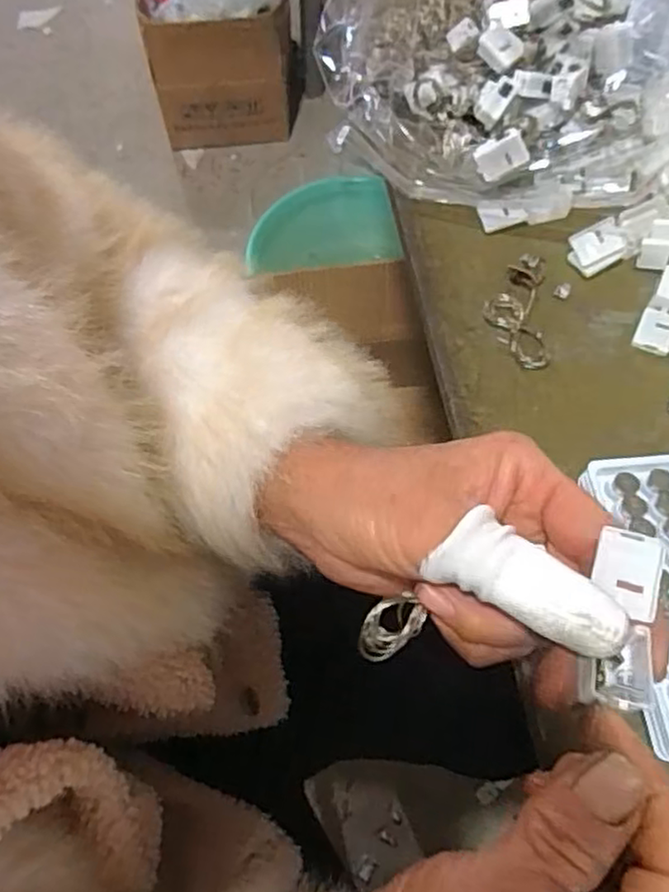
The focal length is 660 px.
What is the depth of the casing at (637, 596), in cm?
20.8
